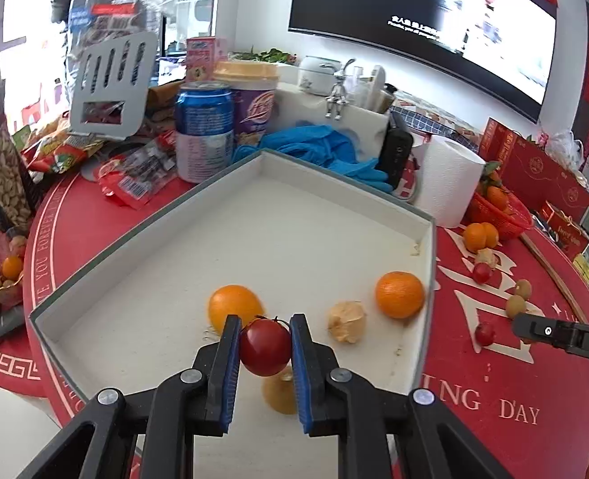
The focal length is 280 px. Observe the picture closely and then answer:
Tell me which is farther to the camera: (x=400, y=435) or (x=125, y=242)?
(x=125, y=242)

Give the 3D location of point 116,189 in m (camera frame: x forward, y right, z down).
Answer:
(0.242, -0.184, -0.055)

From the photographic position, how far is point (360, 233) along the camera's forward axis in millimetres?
270

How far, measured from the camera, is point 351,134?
330 millimetres

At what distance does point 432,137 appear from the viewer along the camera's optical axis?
297 mm

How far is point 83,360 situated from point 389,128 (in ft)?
1.306

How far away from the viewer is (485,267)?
242mm

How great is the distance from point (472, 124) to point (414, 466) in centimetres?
212.0

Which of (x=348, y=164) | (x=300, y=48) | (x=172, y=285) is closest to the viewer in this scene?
(x=172, y=285)

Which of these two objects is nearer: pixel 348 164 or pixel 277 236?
pixel 277 236

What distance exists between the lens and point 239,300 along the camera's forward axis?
0.489ft

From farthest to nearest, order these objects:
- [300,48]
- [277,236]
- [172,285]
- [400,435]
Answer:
[300,48], [277,236], [172,285], [400,435]

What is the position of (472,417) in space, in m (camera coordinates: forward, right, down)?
(0.137, 0.135, 0.124)

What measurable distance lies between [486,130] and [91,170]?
6.092 ft

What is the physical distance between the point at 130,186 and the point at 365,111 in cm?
28.7

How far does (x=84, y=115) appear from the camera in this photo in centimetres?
26.3

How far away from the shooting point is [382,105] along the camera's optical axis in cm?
30.7

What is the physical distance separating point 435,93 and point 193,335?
6.637 feet

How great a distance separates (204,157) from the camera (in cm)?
26.8

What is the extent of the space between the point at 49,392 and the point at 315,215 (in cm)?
27.4

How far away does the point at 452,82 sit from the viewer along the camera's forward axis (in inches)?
56.35

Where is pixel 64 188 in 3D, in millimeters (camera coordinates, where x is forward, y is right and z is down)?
(256, -288, -71)
